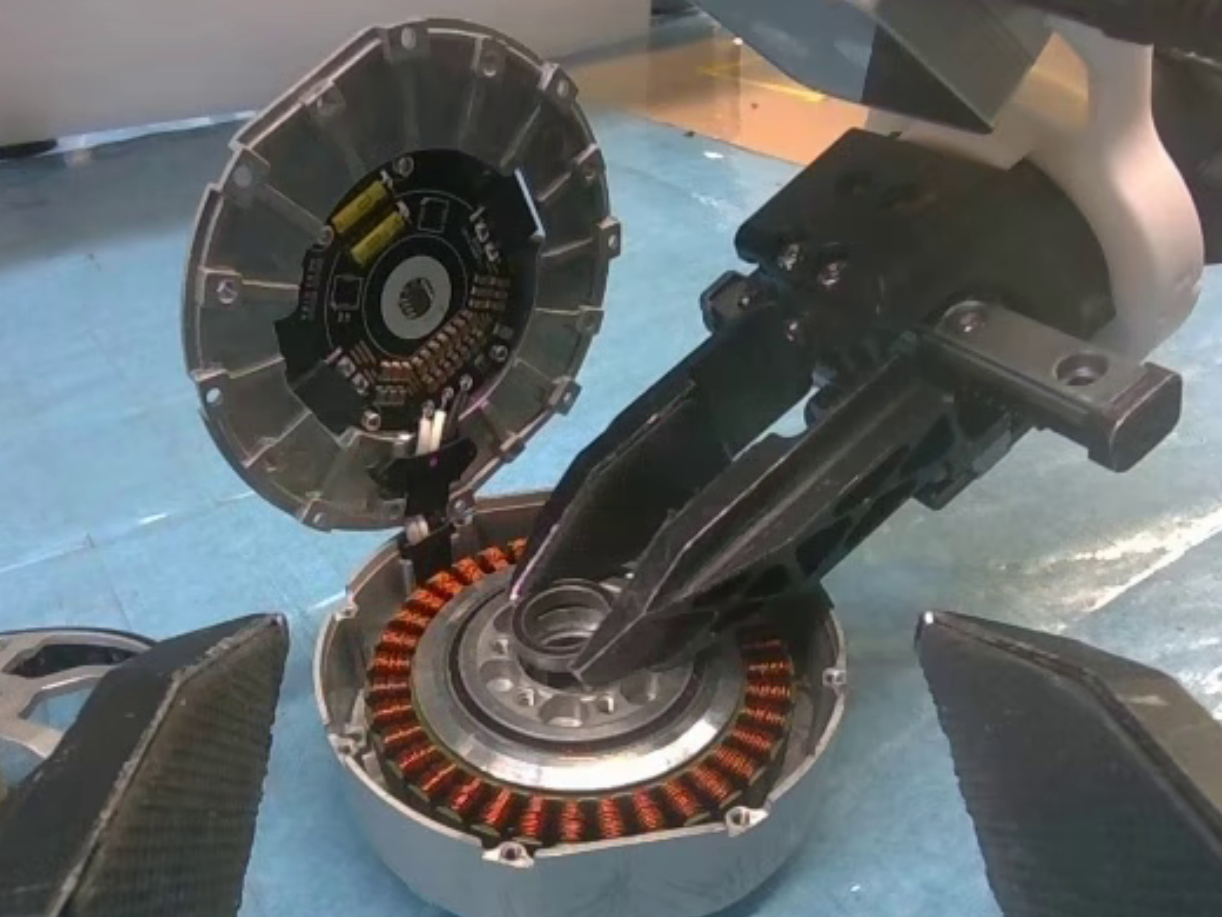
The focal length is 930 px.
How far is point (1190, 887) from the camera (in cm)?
6.3
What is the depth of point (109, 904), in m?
0.063
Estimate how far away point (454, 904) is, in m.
0.153
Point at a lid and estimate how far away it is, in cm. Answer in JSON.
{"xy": [410, 236], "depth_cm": 16.3}
